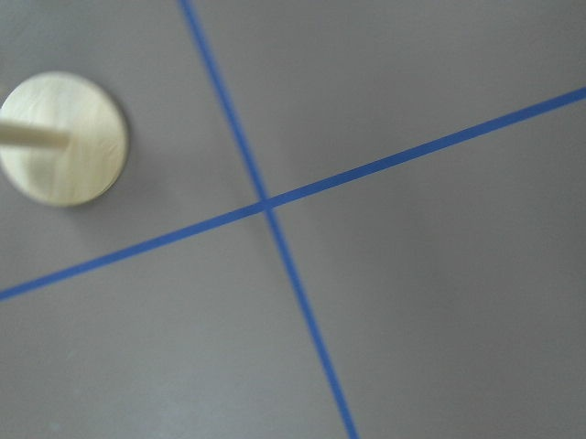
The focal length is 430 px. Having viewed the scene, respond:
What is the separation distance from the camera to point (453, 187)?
406 millimetres

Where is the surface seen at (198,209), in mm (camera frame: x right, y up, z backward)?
(-94, 12, -421)

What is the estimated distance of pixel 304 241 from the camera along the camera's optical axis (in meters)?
0.42

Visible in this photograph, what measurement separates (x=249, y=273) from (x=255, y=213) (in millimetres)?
61

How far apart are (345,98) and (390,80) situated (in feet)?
0.14

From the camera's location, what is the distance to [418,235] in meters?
0.41

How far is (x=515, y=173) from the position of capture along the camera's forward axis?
0.40m

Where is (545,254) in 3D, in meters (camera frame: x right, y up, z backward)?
(0.243, -0.032, -0.410)

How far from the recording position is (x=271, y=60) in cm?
40.0

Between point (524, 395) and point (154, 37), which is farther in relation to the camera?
point (524, 395)

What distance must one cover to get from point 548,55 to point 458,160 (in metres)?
0.12

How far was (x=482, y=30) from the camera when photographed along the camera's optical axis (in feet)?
1.27

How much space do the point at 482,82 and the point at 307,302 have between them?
267mm

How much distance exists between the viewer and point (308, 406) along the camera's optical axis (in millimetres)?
441

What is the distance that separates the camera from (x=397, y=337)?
1.401ft

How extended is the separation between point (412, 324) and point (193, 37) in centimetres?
34.9

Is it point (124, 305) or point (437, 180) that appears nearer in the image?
point (437, 180)

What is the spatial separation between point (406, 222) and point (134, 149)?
275 millimetres

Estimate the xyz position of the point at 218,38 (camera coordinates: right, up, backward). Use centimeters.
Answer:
(-7.0, 17.2, -40.0)

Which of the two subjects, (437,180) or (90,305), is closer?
(437,180)

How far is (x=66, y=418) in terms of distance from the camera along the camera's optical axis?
457 millimetres
